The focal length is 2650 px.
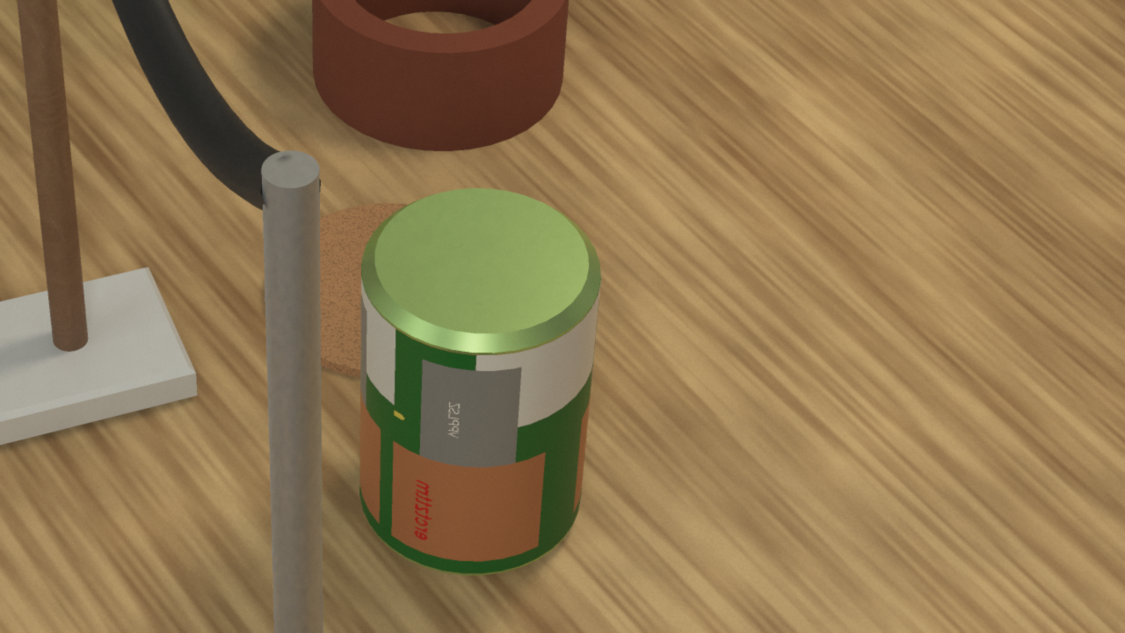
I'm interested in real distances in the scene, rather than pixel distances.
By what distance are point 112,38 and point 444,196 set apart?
0.901ft

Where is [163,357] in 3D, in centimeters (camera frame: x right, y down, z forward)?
(-13.7, 1.4, 91.0)

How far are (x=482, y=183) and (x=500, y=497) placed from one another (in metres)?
0.202

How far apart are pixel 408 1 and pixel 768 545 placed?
309mm

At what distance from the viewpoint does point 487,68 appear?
3.268ft

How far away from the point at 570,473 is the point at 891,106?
0.896 feet

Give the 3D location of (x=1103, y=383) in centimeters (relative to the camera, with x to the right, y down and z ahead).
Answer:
(19.4, 2.4, 94.9)

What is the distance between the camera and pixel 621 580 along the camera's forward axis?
0.869 m

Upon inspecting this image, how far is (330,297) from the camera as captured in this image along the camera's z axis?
0.952m

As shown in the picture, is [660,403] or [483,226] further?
[660,403]

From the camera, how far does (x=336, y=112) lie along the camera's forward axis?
1030 millimetres

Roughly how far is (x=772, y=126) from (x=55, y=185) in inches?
12.20

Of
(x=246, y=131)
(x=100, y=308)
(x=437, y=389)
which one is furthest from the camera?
(x=100, y=308)

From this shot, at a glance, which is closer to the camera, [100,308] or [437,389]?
[437,389]

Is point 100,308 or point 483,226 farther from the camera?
point 100,308

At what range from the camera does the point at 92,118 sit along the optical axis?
3.353ft

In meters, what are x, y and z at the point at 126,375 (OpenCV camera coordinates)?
(-0.149, 0.020, 0.903)

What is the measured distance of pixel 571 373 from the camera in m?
0.817

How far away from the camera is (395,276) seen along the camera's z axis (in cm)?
80.7

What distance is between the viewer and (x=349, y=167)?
1.010 m

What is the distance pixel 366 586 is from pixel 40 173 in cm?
17.0

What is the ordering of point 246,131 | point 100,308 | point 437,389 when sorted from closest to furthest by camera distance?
point 246,131 < point 437,389 < point 100,308

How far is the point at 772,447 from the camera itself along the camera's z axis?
0.917 m
